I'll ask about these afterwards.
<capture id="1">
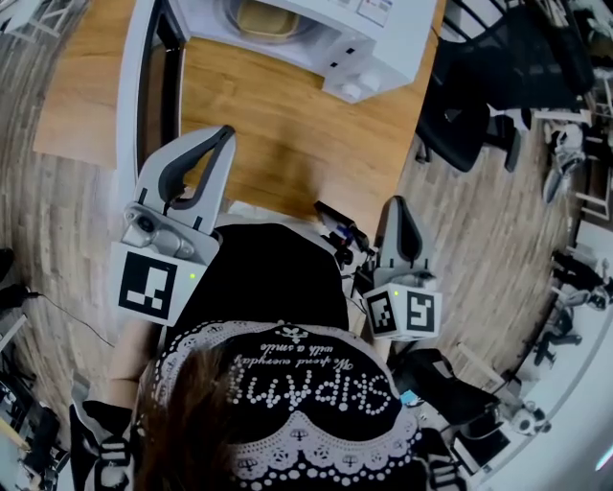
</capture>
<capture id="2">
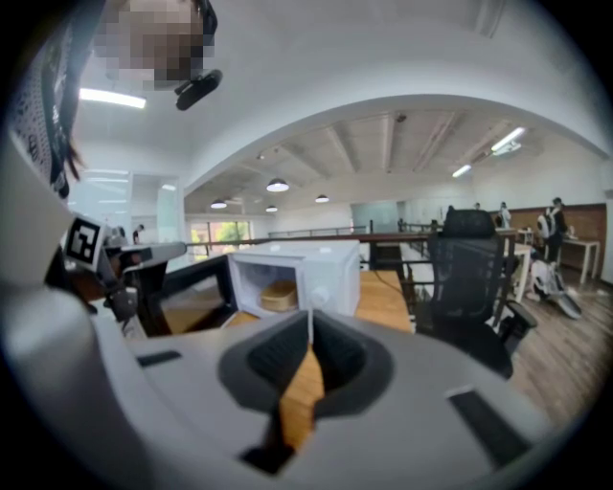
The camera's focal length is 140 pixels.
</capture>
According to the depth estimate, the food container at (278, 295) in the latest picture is 1.5 feet from the camera.
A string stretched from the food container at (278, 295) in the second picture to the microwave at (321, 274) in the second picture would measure 0.8 feet.
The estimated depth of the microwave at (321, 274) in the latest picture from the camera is 1.0 feet.
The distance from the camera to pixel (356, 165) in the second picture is 15.7 feet.
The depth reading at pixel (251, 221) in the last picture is 19.1 feet.
